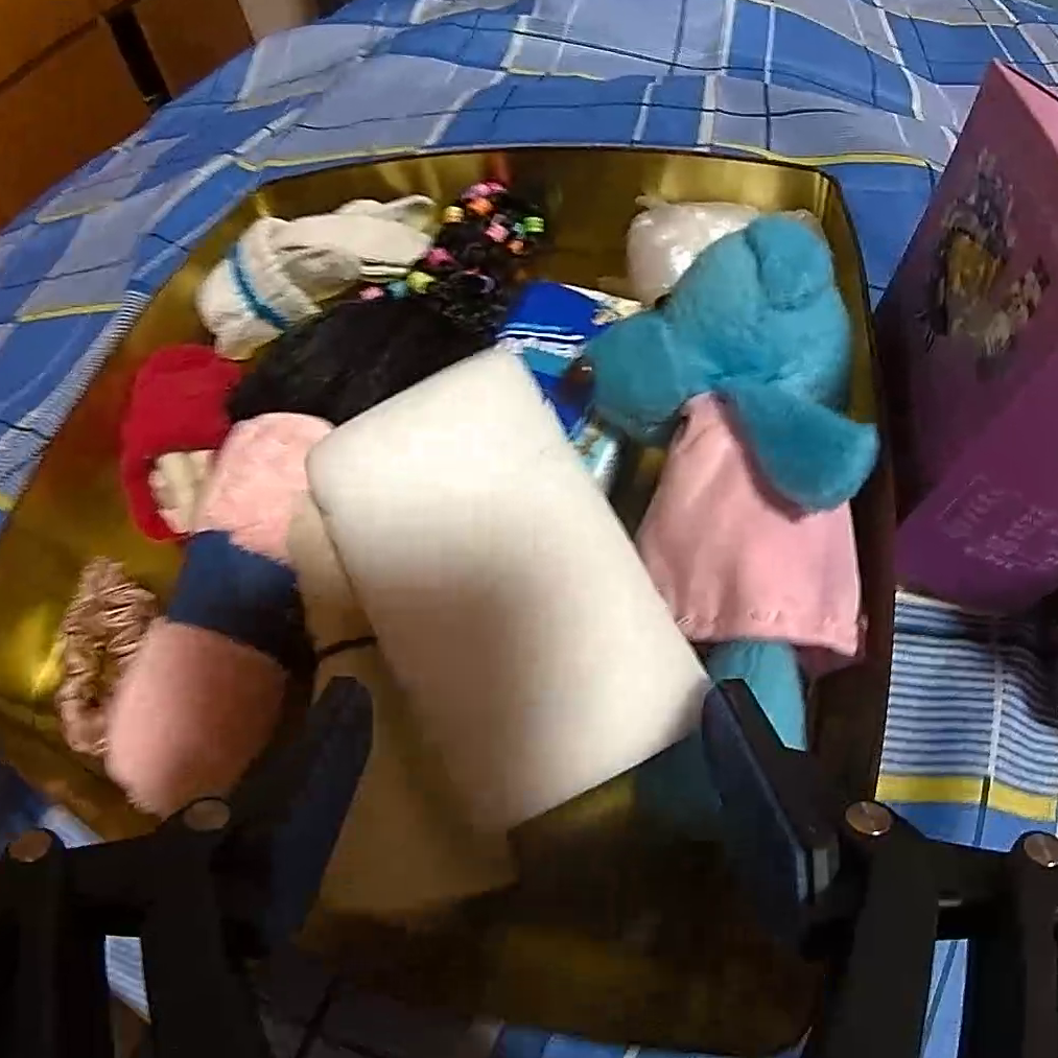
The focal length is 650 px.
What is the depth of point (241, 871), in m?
0.067
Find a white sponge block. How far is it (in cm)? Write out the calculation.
Location: (531, 643)
Opposite edges: (384, 653), (619, 523)
Apparent span = √((619 - 384)² + (653 - 523)²) = 269 px
Physical span ≈ 5.5 cm
Depth = focal length × physical span / apparent span = 650 × 5.5 / 269 = 13.3 cm
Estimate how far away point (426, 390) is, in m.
0.141
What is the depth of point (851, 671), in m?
0.127
